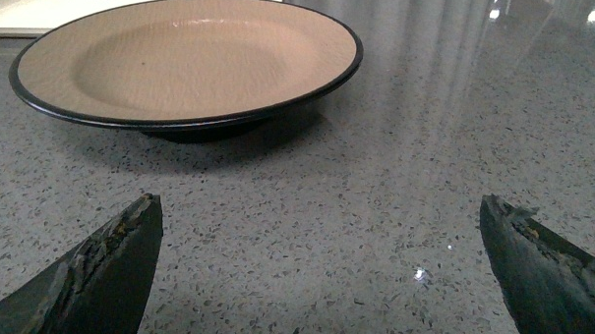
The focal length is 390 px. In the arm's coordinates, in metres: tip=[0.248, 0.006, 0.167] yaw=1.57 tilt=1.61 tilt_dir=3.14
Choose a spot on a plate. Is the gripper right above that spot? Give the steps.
Plate: pixel (187, 59)
Where the gripper would land: below the image
Gap right in the image ≈ -0.084 m
Gap up in the image ≈ 0.222 m
Image right, in the arm's axes = (cos(yaw), sin(yaw)) = (cos(1.57), sin(1.57)) = (0.001, 1.000)
Image up, in the arm's axes = (-sin(yaw), cos(yaw)) = (-1.000, 0.001)
Move = gap right * image right + gap up * image up = -0.084 * (0.001, 1.000) + 0.222 * (-1.000, 0.001) = (-0.222, -0.084) m
New position = tip + move = (0.248, 0.006) + (-0.222, -0.084) = (0.026, -0.078) m
Distance to move = sqrt((-0.222)^2 + (-0.084)^2) = 0.237 m
Lined up (within 0.02 m)? 0.237 >= 0.02, so no
